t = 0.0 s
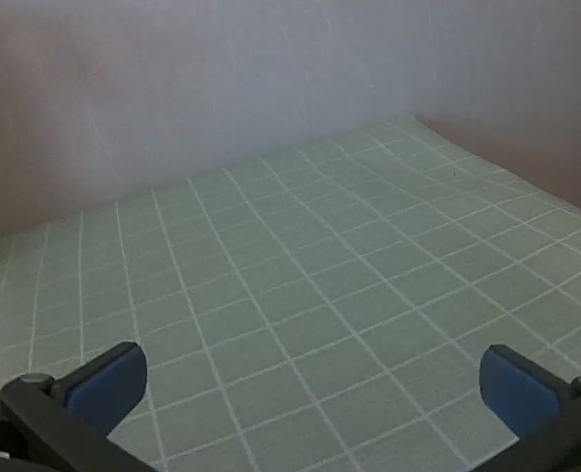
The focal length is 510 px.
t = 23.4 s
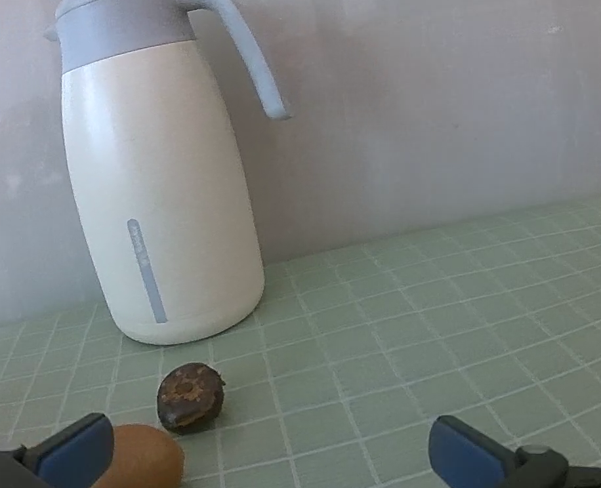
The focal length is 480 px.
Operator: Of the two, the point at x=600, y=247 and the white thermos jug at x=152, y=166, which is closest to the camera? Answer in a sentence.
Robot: The white thermos jug at x=152, y=166 is in front.
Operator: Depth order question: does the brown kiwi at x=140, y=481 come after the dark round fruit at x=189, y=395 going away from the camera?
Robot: No.
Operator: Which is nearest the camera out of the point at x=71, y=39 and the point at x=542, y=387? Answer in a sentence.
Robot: It looks like the point at x=542, y=387 is nearer.
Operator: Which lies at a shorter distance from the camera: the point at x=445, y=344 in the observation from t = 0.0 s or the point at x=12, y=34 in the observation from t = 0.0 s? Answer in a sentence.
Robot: The point at x=445, y=344 in the observation from t = 0.0 s is closer.
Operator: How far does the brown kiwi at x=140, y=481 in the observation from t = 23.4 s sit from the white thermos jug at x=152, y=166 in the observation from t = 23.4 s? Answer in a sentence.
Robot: That's roughly 19.5 centimetres.
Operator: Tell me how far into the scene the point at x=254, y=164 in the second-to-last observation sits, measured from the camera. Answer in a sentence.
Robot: It's 51.1 centimetres away.
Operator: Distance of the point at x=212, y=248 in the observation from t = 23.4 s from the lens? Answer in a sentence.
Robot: It's 33.4 centimetres away.
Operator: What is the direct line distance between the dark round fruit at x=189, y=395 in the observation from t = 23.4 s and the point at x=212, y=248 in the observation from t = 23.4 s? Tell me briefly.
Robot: 11.3 centimetres
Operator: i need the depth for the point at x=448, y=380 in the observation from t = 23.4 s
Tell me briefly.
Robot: Around 26.7 centimetres.
